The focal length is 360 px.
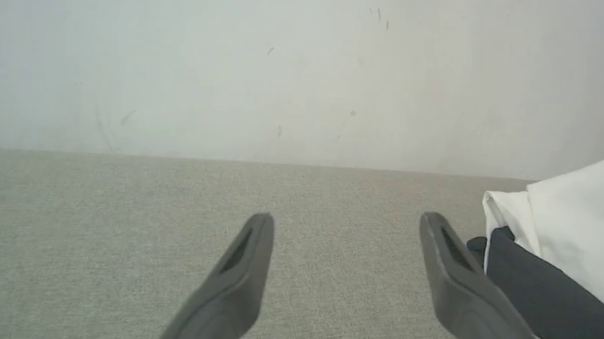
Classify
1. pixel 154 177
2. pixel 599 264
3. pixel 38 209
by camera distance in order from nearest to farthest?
pixel 599 264
pixel 38 209
pixel 154 177

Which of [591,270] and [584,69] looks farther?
[584,69]

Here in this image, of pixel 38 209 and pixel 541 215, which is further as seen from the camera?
pixel 38 209

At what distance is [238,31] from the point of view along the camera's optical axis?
54.6 centimetres

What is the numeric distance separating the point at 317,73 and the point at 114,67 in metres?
0.287

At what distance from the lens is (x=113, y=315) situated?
0.774ft

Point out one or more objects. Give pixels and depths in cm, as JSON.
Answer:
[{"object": "garment", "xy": [598, 240], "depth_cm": 23.8}, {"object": "pale wall", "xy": [258, 26], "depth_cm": 54.7}]

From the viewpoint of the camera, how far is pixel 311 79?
1.955 ft

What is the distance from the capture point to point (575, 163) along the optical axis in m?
0.781

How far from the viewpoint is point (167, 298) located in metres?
0.250

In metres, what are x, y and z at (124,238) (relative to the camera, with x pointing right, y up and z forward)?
(-0.134, -0.053, 0.299)

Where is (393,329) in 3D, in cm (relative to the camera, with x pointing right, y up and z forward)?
(6.3, -11.2, 24.5)

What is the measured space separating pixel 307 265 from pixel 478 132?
1.851 feet

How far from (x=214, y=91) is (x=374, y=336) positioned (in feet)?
1.486

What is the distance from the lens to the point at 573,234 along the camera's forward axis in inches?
9.64

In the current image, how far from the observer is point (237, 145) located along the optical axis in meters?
0.631

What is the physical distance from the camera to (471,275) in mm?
76

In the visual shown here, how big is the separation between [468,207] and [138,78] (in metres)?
0.489
